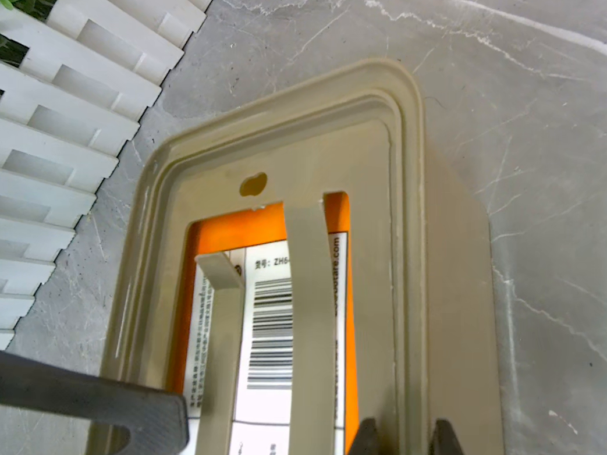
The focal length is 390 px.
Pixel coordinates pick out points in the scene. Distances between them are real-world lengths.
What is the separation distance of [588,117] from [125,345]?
19.8 centimetres

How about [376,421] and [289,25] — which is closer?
[376,421]

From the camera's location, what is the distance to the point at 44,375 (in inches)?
5.45

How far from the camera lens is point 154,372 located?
0.534 ft

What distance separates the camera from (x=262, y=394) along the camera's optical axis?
0.455 ft

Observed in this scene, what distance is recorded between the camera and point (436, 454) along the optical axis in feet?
0.257

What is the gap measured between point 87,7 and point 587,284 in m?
0.360

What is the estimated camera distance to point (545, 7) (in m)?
0.155

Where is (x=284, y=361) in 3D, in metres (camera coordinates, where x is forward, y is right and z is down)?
(0.135, -0.005, 0.041)

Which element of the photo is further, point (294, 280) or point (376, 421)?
point (294, 280)

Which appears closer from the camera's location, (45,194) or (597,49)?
(597,49)

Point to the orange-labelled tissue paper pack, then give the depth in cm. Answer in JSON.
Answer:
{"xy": [273, 338], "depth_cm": 14.0}

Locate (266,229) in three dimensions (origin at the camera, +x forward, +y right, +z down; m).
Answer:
(0.148, -0.011, 0.000)

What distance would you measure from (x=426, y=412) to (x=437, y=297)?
0.031 metres

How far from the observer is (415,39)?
0.641ft

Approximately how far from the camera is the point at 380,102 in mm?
117

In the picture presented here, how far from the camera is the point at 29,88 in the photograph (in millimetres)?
328

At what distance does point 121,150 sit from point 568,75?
0.320 m
